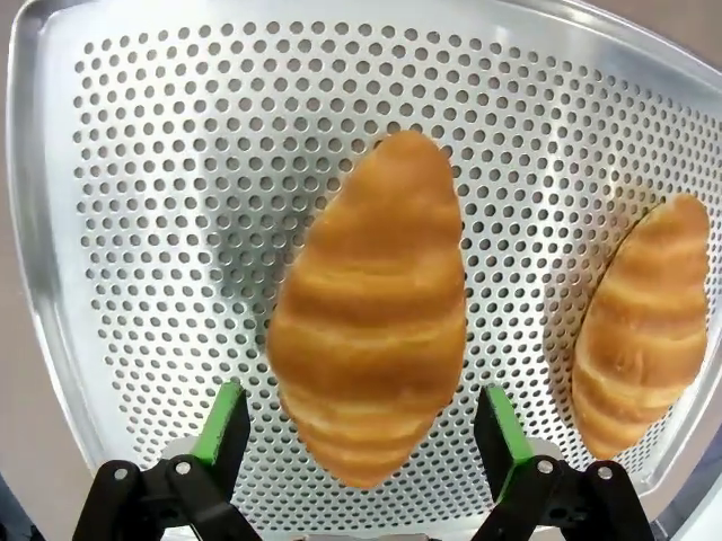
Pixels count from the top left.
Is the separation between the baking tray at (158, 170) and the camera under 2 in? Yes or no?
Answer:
no
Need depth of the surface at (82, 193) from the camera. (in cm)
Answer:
around 13.1 cm
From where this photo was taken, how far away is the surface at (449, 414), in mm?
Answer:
around 189 mm
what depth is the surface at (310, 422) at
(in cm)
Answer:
around 13.4 cm
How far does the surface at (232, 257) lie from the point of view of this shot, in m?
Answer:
around 0.149 m
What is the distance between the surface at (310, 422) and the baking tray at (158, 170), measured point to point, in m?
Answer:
around 0.105 m
